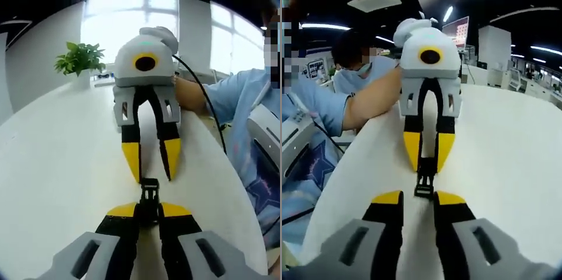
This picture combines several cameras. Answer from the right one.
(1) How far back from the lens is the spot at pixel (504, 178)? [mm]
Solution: About 131 millimetres
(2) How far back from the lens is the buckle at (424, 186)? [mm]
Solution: About 128 millimetres
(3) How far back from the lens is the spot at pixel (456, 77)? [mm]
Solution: About 128 millimetres
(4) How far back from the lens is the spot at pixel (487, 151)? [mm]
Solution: About 173 millimetres
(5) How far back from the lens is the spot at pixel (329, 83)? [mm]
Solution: About 1934 millimetres
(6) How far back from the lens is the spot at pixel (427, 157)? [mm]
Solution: About 159 millimetres
